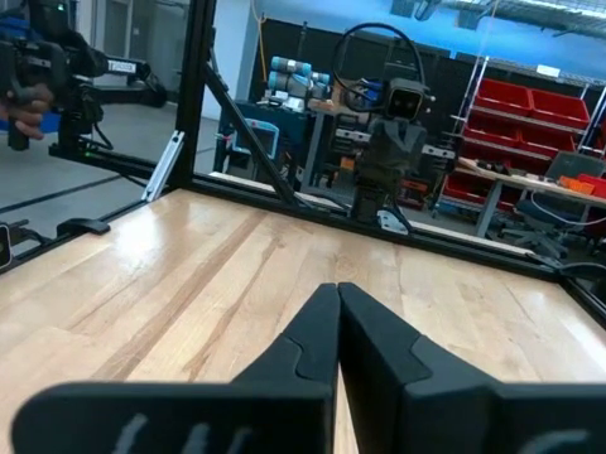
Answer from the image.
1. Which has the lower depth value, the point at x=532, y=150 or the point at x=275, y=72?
the point at x=275, y=72
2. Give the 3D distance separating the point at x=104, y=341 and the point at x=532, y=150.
4.05 m
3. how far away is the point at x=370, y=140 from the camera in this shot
0.57 m
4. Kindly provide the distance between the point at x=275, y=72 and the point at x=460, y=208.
2.43 m
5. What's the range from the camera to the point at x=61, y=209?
2.72 m
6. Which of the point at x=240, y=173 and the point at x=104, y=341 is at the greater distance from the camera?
the point at x=240, y=173
